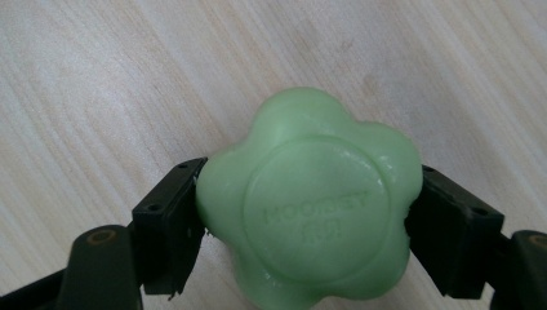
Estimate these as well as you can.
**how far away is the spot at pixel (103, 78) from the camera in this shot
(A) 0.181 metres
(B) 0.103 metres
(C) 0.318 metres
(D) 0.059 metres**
(B)

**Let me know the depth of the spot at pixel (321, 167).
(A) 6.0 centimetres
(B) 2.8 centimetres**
(A)

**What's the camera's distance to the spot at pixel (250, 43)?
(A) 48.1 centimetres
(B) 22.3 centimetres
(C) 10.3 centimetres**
(C)

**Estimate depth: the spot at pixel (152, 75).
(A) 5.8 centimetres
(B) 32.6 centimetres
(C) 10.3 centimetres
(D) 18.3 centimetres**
(C)

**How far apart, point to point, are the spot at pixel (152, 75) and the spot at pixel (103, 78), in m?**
0.018 metres

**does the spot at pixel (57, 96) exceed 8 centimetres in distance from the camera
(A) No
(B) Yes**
(B)

